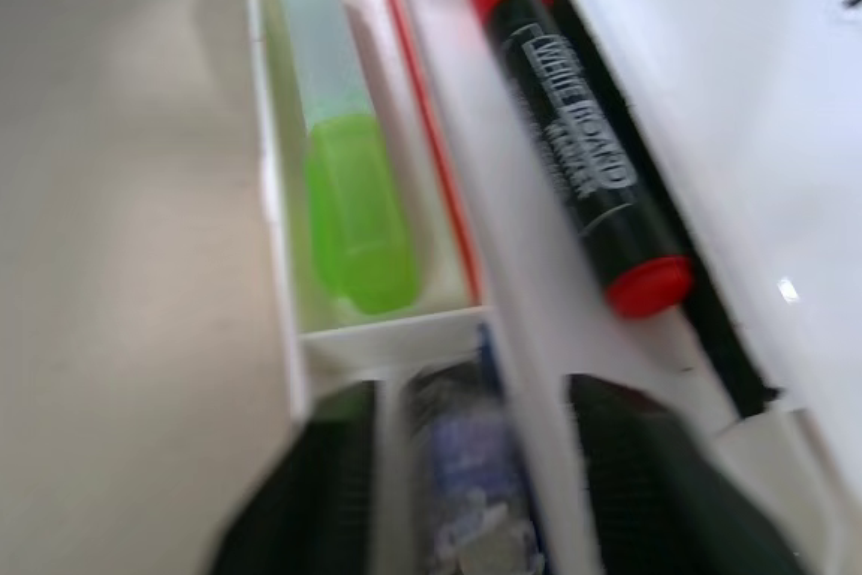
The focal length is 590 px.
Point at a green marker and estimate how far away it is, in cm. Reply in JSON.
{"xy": [362, 249], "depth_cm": 11.5}
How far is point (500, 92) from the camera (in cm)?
15.9
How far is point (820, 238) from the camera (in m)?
0.11
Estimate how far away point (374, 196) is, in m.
0.12
